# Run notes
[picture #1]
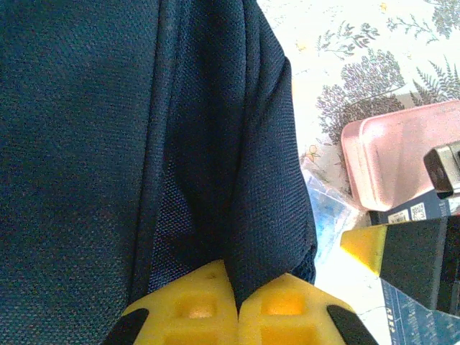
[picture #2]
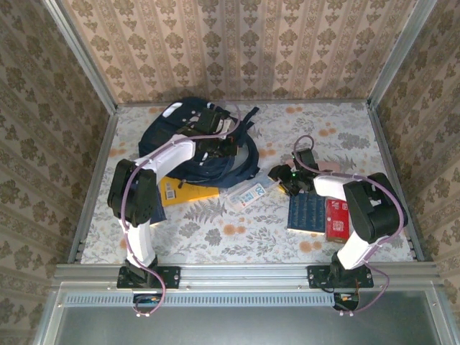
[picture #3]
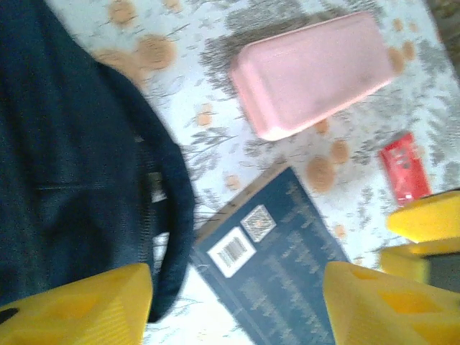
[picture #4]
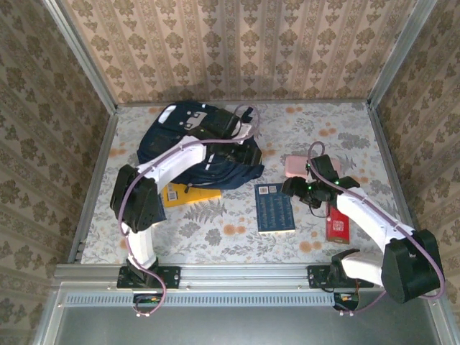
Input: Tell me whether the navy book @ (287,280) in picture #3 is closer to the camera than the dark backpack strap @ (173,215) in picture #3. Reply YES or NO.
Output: NO
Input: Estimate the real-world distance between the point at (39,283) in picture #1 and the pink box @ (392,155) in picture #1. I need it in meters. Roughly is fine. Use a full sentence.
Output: The vector from the point at (39,283) in picture #1 to the pink box @ (392,155) in picture #1 has a length of 0.28 m.
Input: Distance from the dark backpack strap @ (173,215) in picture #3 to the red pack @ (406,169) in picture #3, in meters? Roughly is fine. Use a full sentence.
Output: The 3D distance between the red pack @ (406,169) in picture #3 and the dark backpack strap @ (173,215) in picture #3 comes to 0.33 m.
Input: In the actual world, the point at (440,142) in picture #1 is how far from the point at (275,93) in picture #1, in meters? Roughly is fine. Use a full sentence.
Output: The 3D distance between the point at (440,142) in picture #1 and the point at (275,93) in picture #1 comes to 0.31 m.
